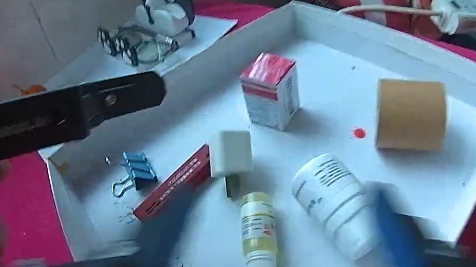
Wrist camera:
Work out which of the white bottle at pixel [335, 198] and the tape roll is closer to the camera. white bottle
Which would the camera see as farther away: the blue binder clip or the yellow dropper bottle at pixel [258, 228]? blue binder clip
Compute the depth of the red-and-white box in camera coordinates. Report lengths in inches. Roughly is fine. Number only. 9
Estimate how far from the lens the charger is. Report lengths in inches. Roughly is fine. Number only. 8
